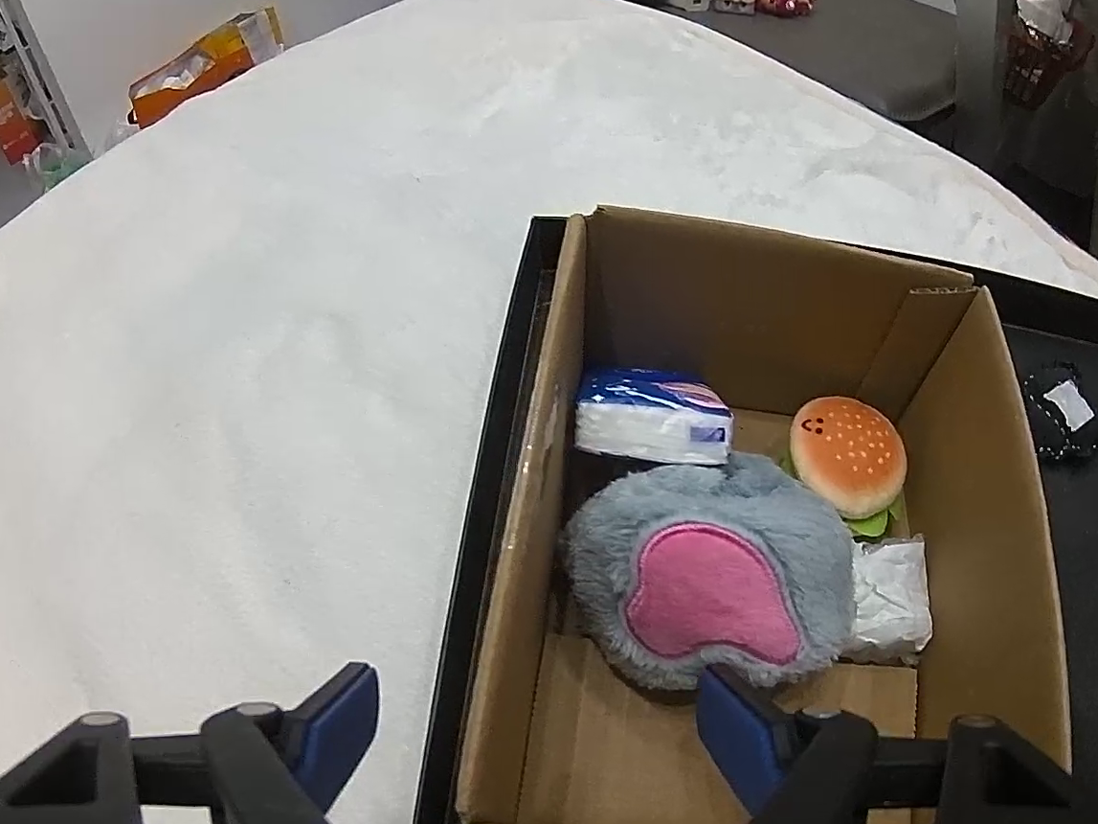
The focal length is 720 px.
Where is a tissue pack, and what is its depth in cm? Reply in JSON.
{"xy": [654, 428], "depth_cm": 22.9}
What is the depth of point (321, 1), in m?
1.26
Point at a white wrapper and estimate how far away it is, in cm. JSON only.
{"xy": [893, 606], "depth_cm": 22.4}
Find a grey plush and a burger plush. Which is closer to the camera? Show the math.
Grey plush: at (711, 577), depth ≈ 19.5 cm
Burger plush: at (850, 457), depth ≈ 24.6 cm
Compare the depths: 19.5 < 24.6
Answer: grey plush
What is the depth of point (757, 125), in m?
0.43
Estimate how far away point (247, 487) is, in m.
0.31
